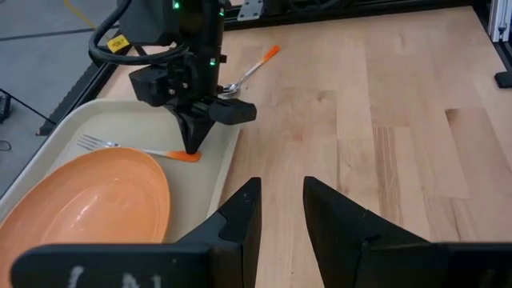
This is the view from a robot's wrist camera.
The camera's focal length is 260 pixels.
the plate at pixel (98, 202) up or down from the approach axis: Down.
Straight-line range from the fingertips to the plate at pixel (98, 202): 369 mm.
